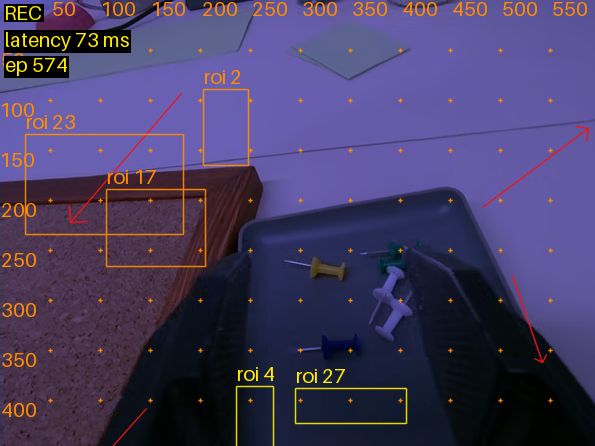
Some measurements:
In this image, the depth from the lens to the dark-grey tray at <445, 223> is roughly 0.158 meters.
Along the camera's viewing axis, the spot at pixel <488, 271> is 0.135 meters out.
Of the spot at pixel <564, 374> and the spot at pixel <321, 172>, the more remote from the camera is the spot at pixel <321, 172>.
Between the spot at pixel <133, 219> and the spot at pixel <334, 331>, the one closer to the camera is the spot at pixel <334, 331>.
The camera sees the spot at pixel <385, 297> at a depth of 0.141 meters.
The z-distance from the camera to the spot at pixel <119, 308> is 0.147 meters.
